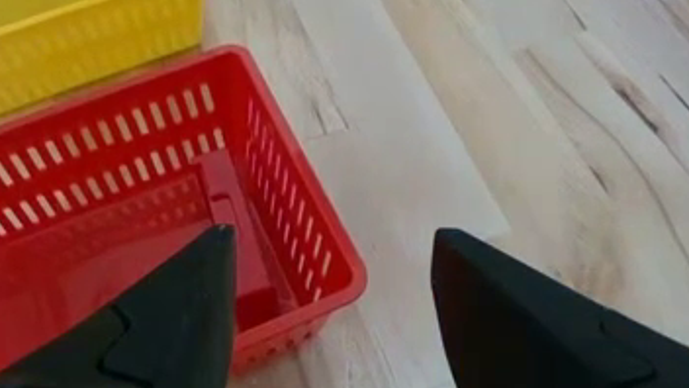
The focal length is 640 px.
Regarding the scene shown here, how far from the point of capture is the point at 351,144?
0.287m

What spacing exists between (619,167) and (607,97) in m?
0.038

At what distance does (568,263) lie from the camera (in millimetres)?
259

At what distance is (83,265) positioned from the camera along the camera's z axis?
0.253 metres

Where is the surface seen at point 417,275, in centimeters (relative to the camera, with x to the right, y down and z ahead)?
(2.8, 3.1, 25.5)

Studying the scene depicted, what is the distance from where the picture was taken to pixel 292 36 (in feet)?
1.055

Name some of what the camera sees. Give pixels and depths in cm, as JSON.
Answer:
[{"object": "red basket", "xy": [100, 230], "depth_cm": 26.2}]

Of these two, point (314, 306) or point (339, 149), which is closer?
point (314, 306)

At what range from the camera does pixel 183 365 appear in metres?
0.070

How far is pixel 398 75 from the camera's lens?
0.308 m

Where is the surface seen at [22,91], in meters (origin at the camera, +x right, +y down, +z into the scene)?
(-0.152, -0.048, 0.283)

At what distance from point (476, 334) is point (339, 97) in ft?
0.720

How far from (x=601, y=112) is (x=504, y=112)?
43 mm

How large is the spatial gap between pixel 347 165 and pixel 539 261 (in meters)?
0.086

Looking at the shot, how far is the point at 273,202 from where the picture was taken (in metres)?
0.247

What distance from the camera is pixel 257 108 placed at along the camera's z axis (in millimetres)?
237

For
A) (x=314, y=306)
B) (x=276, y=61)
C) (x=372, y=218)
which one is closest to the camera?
(x=314, y=306)

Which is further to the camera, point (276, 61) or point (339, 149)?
point (276, 61)
